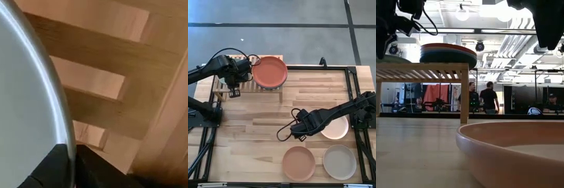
Operator: I want to know how far pixel x=32, y=133 is from pixel x=81, y=113. In inches, please.
Robot: 1.0 in
Operator: Range to pixel x=32, y=133? In inches, please.
Robot: 4.3 in
Operator: 2 in — is pixel x=4, y=20 closer than that to the camera?
Robot: no
